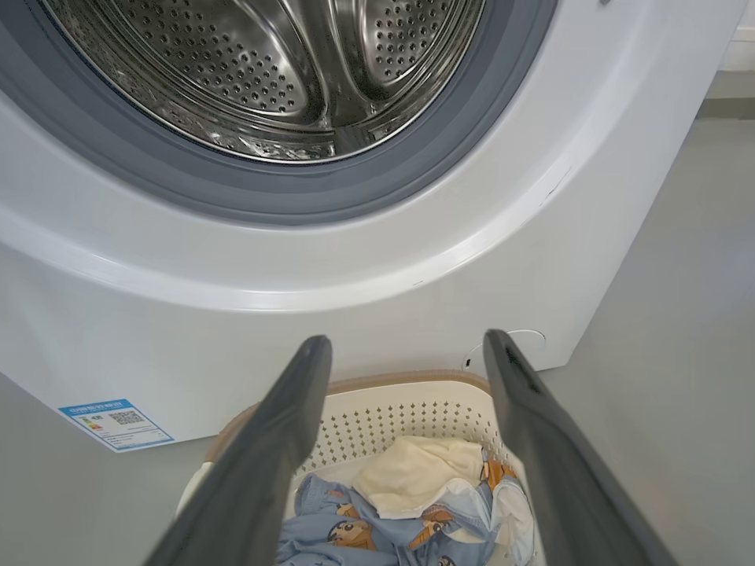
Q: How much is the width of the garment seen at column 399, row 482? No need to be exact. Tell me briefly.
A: About 7 cm, judging by the image.
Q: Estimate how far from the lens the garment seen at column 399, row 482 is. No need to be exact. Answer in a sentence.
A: I'd estimate 39 cm.
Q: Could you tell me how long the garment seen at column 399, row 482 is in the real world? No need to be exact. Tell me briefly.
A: around 12 cm
